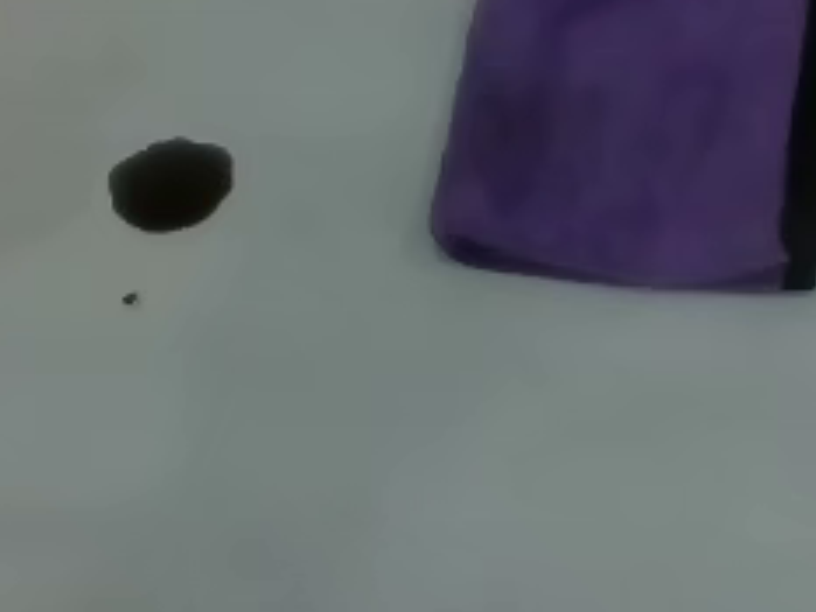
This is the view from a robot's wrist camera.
<question>Which object is smaller, the purple rag or the stain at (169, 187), in terms of real physical size?</question>
<answer>the stain</answer>
<question>With the purple rag as the goal, is the required motion of the stain to the left or to the right in the image?</question>
<answer>right</answer>
